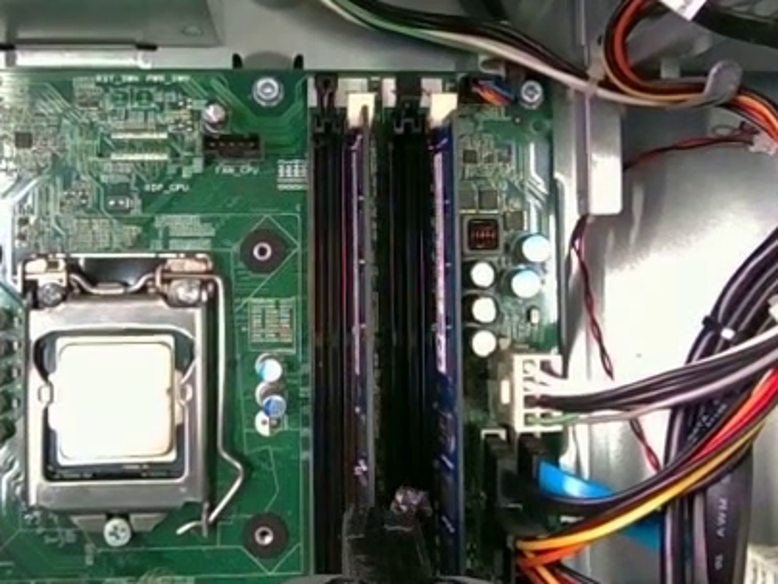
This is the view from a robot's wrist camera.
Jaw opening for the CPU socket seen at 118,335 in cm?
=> 4.6 centimetres
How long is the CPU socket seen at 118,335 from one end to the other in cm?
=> 6.6 centimetres
